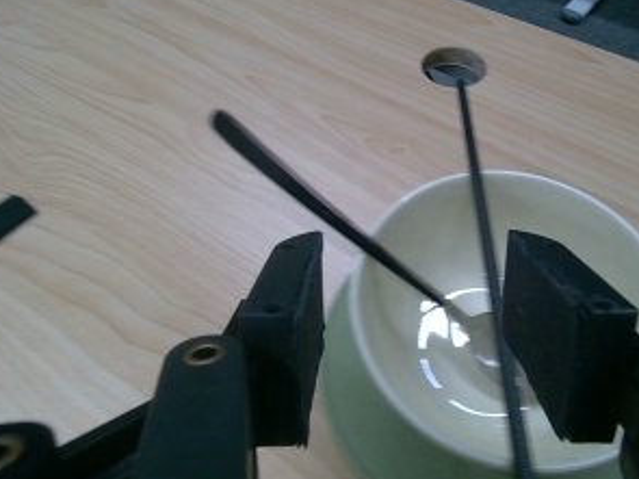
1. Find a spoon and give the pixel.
(317, 204)
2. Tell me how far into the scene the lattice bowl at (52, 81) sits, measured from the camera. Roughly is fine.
No lattice bowl in view
